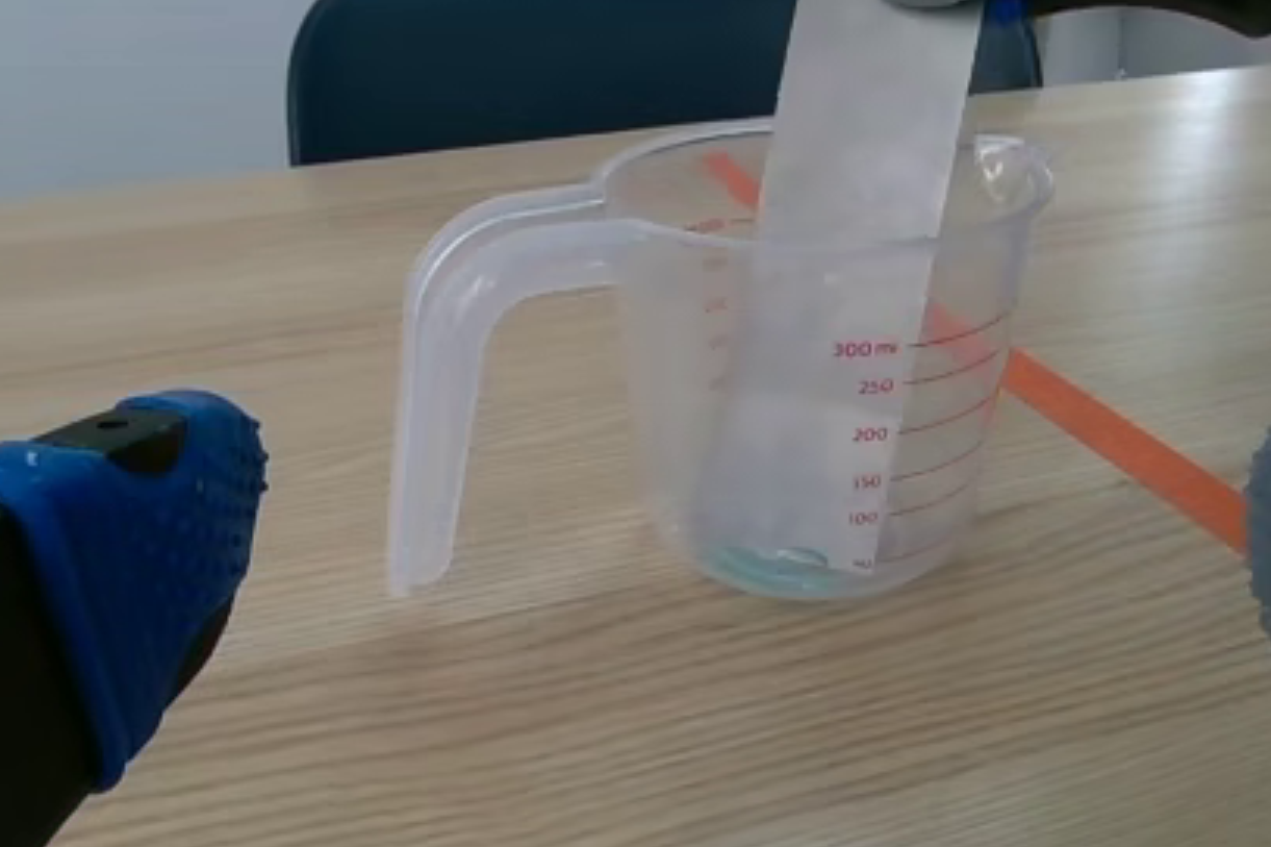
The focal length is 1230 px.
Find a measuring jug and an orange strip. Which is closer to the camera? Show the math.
Measuring jug: pixel (894, 407), depth: about 23.6 cm
Orange strip: pixel (1178, 479), depth: about 31.7 cm
Comparison: 23.6 < 31.7
Closer to the camera: measuring jug
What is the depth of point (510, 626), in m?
0.267
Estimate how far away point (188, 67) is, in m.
1.358
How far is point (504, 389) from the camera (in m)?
0.372
